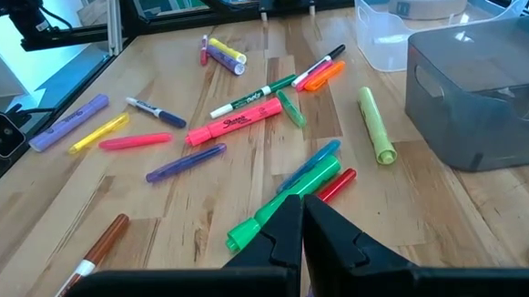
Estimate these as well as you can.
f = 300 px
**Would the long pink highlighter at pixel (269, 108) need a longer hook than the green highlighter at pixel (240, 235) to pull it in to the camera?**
yes

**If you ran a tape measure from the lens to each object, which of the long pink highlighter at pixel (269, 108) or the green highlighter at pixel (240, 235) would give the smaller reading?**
the green highlighter

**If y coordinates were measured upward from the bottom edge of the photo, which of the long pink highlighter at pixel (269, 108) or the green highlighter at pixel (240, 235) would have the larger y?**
the long pink highlighter

